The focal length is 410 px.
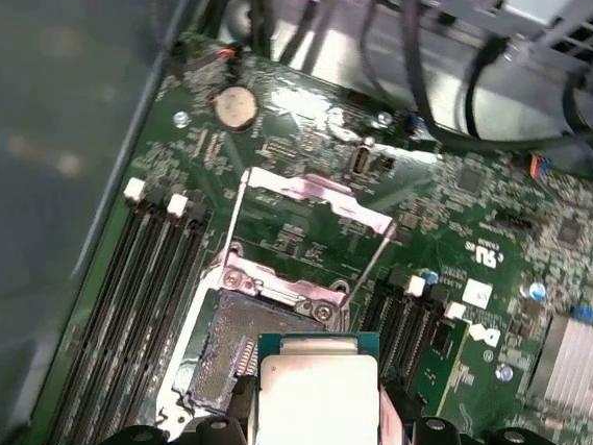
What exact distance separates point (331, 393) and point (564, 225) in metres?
0.154

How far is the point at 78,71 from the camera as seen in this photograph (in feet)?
0.456

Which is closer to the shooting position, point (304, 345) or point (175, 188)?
point (304, 345)

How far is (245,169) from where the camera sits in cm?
20.5

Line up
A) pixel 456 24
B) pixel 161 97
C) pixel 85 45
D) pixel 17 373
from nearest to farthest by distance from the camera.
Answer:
pixel 85 45 → pixel 17 373 → pixel 161 97 → pixel 456 24

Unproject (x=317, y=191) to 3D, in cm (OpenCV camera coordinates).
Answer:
(1.0, -1.5, 20.6)

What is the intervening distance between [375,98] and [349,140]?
35mm

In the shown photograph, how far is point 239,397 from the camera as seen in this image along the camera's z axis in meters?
0.129

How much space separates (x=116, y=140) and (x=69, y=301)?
81 mm

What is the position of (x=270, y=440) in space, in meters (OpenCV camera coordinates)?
(-0.009, 0.078, 0.146)

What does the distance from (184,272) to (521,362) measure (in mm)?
175

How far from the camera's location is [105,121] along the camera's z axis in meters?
0.170

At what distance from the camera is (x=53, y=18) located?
118 mm

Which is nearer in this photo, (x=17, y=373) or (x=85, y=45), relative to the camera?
(x=85, y=45)

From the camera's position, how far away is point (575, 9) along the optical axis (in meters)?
0.189

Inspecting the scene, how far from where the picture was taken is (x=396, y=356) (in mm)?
202

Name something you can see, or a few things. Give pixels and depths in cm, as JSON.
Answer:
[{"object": "cpu", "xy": [317, 404], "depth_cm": 14.7}, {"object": "open socket", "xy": [237, 348], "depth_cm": 19.9}]

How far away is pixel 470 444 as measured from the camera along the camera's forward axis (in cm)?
10.7
